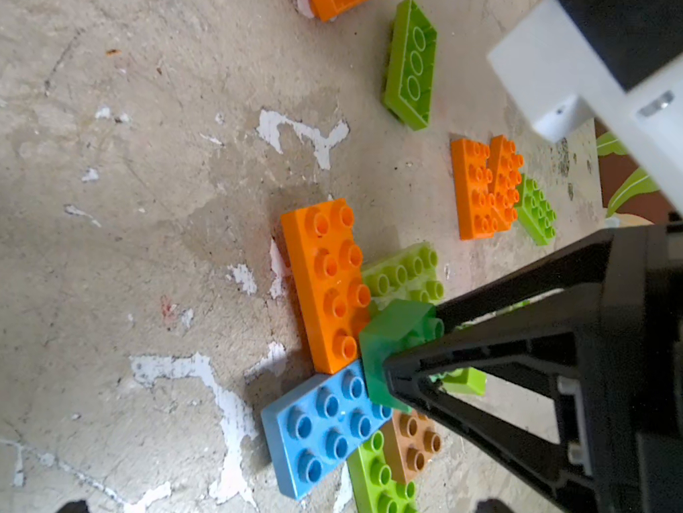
<question>In this picture, how far from the camera is the orange brick at [331, 288]?
1) 26 cm
2) 18 cm</question>
<answer>2) 18 cm</answer>
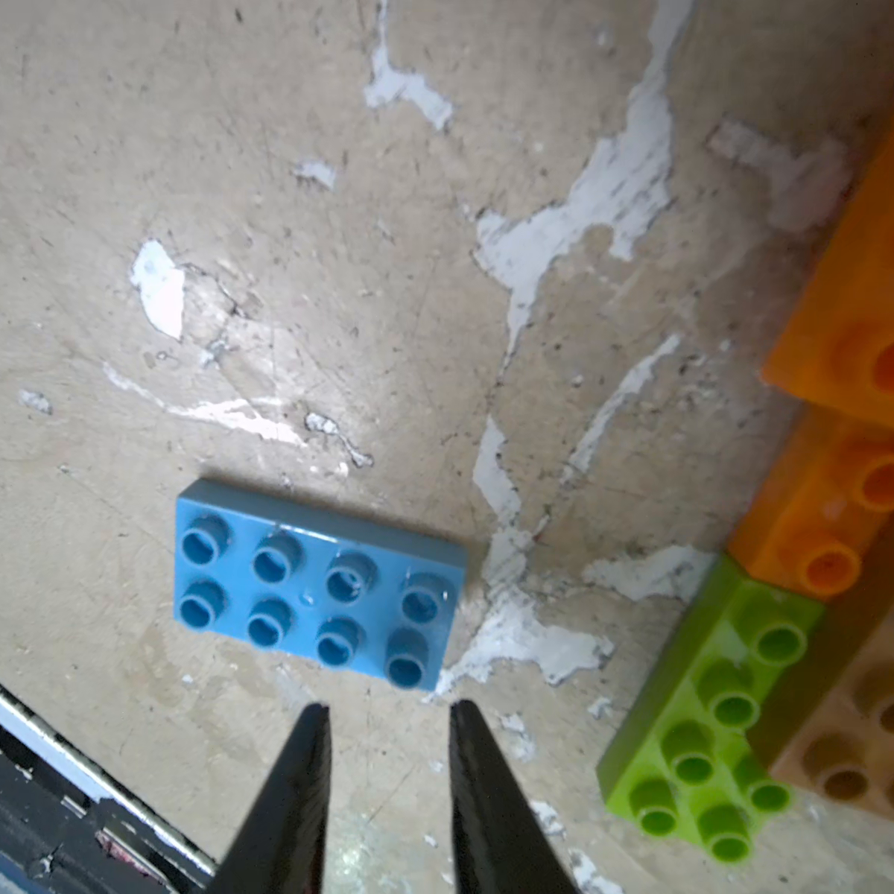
<question>In this picture, how far from the camera is the blue brick at [321, 585]?
1) 11 cm
2) 8 cm</question>
<answer>1) 11 cm</answer>
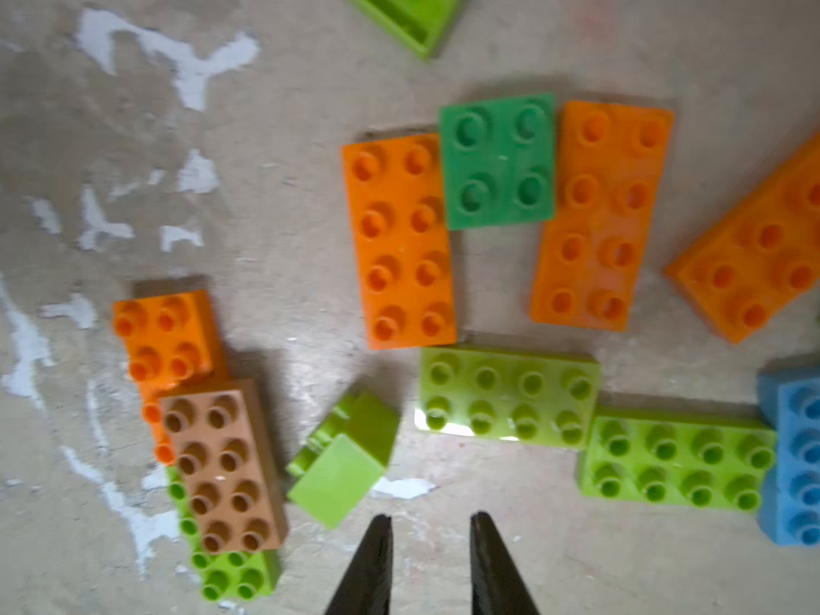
<question>In this picture, how far from the camera is the lime brick at [656, 457]?
1) 13 cm
2) 7 cm</question>
<answer>1) 13 cm</answer>
